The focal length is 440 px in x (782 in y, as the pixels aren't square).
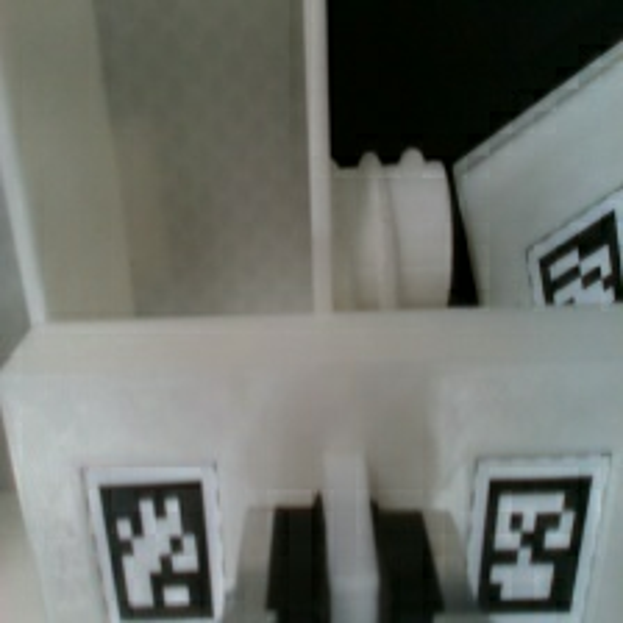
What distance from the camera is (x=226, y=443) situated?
73mm

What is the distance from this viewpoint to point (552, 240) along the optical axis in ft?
0.385

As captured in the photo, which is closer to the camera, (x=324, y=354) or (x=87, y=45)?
(x=324, y=354)

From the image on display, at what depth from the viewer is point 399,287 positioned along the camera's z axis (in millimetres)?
95

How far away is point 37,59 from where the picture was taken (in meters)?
0.094

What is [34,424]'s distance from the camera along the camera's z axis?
71 mm

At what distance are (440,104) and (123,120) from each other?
0.289 ft

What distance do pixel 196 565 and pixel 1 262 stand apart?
98 mm

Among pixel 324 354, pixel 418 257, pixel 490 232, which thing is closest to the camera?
pixel 324 354

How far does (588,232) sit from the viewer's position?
0.382 feet

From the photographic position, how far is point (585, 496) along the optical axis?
0.076 metres

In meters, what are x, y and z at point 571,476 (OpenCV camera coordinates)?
(0.043, 0.016, 0.075)

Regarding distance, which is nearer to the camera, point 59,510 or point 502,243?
point 59,510

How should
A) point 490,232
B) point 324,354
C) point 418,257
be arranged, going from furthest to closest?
point 490,232, point 418,257, point 324,354

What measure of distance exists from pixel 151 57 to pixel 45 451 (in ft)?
0.229

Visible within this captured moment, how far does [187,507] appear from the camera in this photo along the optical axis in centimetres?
7.6

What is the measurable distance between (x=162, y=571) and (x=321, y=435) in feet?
0.106

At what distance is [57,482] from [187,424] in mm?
23

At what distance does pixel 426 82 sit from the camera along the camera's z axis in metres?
0.121

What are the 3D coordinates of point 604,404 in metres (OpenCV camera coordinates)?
(0.048, 0.009, 0.073)

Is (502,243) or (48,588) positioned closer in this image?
(48,588)

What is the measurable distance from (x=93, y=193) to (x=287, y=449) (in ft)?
0.240

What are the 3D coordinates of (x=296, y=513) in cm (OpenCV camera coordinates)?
(-0.3, 2.0, 7.5)
